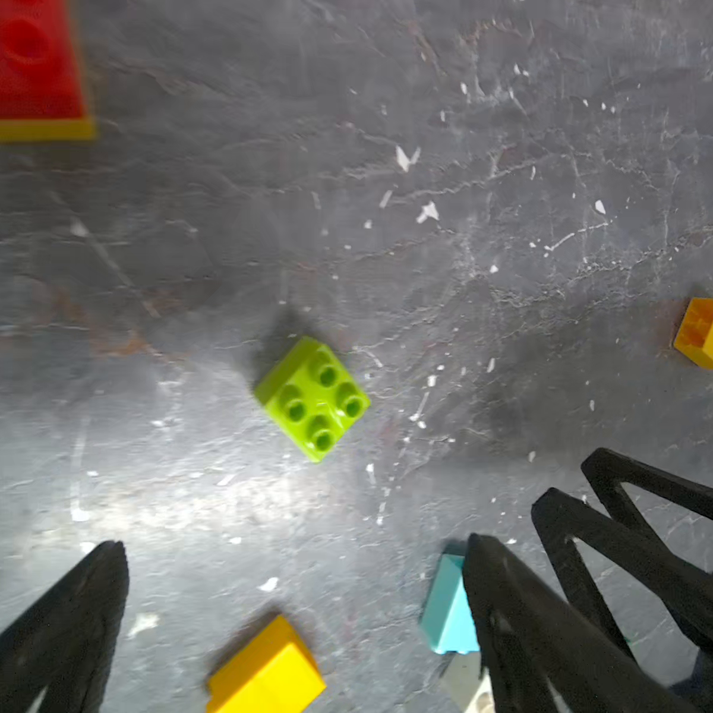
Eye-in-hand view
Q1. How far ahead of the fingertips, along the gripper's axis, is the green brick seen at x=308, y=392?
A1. 0.059 meters

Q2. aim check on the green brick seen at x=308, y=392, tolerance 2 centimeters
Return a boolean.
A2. True

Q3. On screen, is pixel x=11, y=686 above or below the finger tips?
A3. Below

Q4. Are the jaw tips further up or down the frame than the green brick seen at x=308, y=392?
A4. Down

